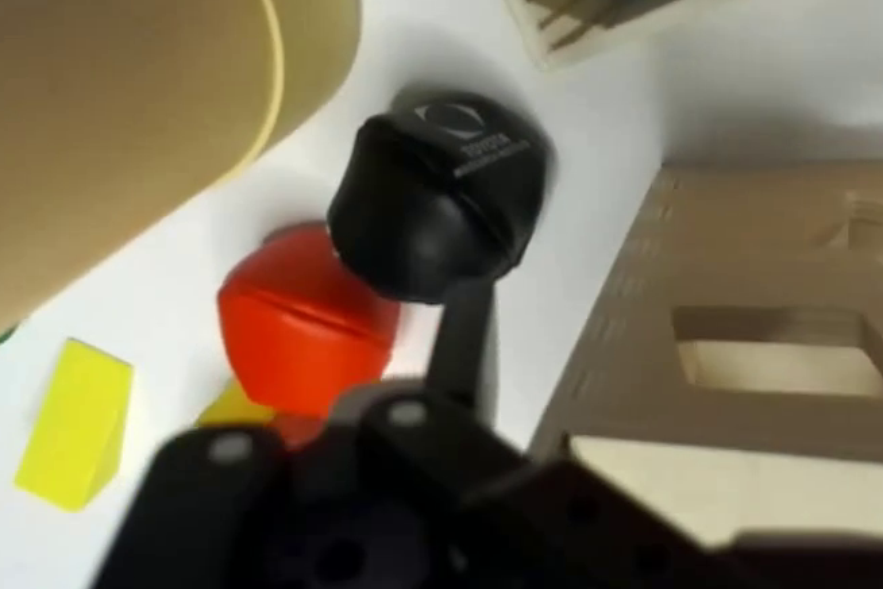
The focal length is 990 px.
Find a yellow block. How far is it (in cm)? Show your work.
Pixel: (70, 461)
Opposite edges: (55, 504), (109, 355)
Apparent size = √((109 − 55)² + (504 − 355)²) = 158 px
Physical size ≈ 6.4 cm
Depth = focal length × physical size ÷ apparent size = 990 × 6.4 ÷ 158 = 40.1 cm
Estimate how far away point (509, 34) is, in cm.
28.8
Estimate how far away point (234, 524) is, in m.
0.10
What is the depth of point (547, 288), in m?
0.32
